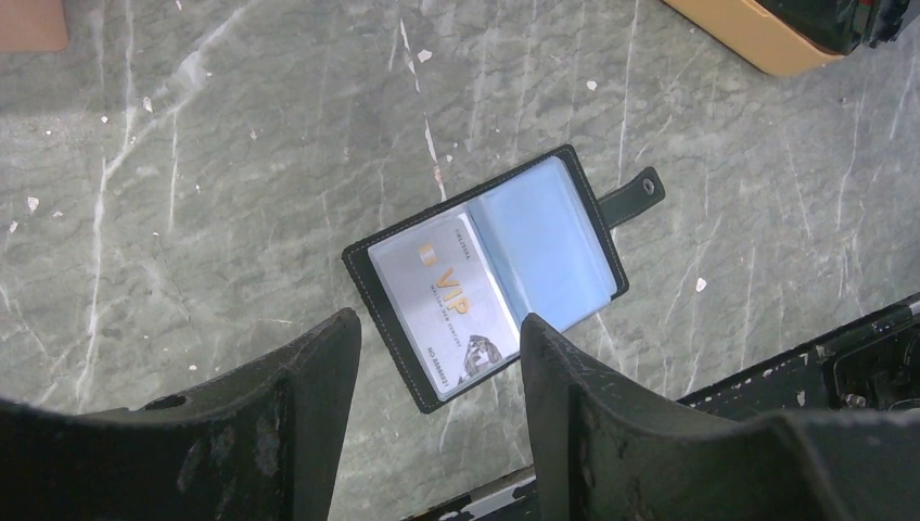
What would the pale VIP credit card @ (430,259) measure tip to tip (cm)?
9.2 centimeters

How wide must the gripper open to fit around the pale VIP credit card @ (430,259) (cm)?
5.9 centimeters

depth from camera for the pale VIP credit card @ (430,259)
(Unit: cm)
26.1 centimeters

